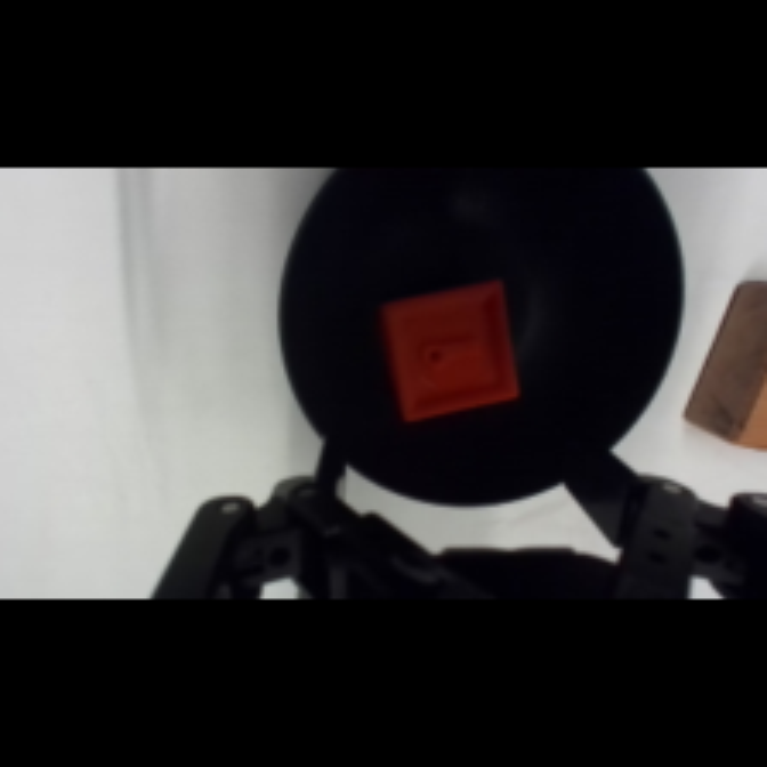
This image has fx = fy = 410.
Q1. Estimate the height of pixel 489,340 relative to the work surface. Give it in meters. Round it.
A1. ~0.04 metres

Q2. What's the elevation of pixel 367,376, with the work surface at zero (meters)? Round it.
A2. ~0.02 metres

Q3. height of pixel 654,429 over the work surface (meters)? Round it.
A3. ~0.00 metres

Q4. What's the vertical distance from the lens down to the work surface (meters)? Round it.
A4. ~0.24 metres

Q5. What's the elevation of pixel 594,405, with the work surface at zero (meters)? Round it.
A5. ~0.04 metres

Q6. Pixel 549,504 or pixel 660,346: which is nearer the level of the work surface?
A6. Pixel 549,504

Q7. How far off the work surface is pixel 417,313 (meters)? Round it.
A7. ~0.04 metres

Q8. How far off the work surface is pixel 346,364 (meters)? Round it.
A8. ~0.02 metres

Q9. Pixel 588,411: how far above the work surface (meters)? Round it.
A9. ~0.04 metres

